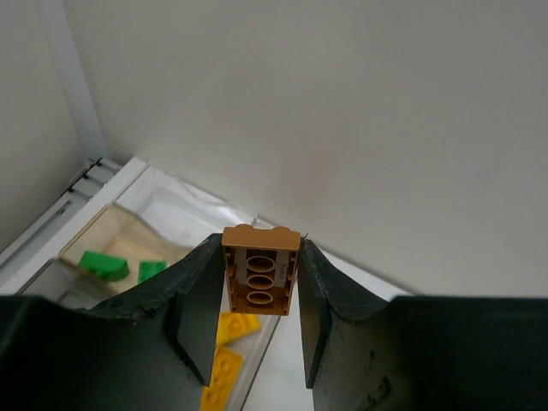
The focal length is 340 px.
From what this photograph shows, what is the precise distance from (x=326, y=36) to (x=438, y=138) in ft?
0.45

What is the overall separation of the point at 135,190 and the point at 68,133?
4.40 inches

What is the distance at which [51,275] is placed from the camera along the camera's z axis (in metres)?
0.34

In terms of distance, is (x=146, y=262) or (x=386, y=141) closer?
(x=386, y=141)

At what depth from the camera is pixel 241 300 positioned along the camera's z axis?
16.7 centimetres

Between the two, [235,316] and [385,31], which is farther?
[235,316]

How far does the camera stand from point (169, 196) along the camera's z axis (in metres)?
0.49

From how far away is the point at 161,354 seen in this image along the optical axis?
6.8 cm

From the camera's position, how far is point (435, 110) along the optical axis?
291 millimetres

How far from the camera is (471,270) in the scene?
0.42 metres

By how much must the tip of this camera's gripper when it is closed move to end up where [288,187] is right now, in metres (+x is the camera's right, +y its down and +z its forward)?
(0.024, -0.043, 0.288)

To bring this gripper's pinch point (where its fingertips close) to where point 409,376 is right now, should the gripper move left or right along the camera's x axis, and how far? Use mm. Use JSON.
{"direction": "right", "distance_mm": 20}

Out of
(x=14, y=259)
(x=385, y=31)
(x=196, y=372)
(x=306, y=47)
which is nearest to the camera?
(x=196, y=372)

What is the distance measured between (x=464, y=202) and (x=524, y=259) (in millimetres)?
108

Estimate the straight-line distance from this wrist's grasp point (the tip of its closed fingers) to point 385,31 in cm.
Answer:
21.2

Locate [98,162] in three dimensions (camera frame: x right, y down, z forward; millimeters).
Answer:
(-271, -72, 516)

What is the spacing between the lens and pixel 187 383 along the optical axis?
89 mm

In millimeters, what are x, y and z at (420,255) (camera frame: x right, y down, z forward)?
(190, 61, 434)

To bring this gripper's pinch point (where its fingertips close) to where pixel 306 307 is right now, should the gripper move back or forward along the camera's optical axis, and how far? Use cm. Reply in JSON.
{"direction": "back", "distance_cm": 4.9}

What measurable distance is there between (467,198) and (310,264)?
302 millimetres

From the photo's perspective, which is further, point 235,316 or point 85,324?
point 235,316

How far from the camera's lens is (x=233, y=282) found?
0.510 feet

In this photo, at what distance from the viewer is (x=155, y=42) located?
1.148ft

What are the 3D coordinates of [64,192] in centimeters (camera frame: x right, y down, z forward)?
(-29.8, -2.3, 47.5)

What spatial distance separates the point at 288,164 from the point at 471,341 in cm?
38.1

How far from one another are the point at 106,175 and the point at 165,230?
0.14 m

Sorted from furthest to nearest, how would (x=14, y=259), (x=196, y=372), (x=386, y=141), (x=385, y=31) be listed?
(x=14, y=259), (x=386, y=141), (x=385, y=31), (x=196, y=372)
